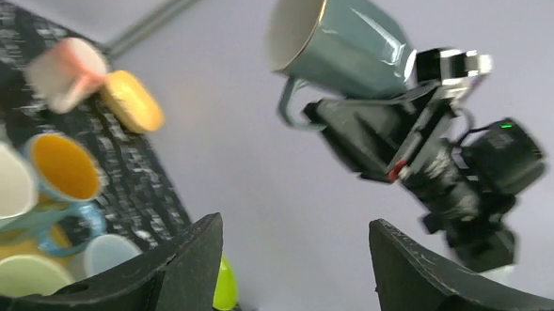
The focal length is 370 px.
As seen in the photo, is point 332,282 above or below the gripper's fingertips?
below
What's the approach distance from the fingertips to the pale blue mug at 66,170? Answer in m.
0.200 metres
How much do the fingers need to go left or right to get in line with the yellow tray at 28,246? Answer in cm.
32.0 centimetres to the left
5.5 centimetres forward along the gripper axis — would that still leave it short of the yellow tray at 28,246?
yes
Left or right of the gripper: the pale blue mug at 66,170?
left
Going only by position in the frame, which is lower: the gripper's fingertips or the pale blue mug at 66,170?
the gripper's fingertips
